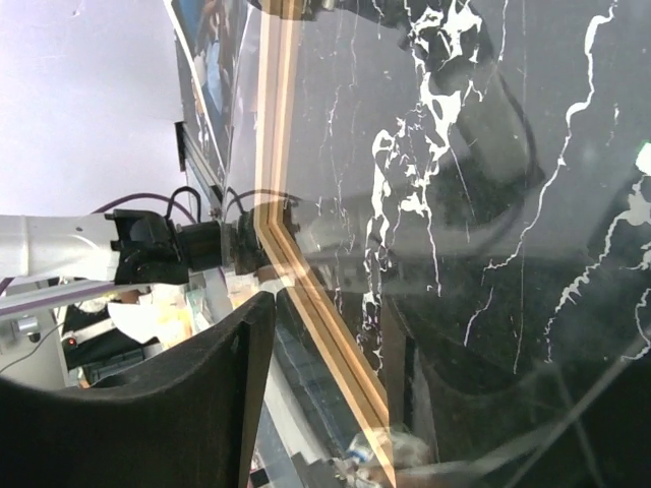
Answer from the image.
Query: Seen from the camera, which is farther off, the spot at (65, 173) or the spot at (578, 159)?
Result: the spot at (65, 173)
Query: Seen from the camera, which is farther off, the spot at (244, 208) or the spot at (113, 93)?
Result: the spot at (113, 93)
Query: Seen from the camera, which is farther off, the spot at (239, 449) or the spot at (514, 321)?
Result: the spot at (514, 321)
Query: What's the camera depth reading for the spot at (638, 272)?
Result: roughly 0.127 m
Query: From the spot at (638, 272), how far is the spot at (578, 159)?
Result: roughly 0.040 m
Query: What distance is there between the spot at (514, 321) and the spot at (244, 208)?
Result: roughly 0.365 m
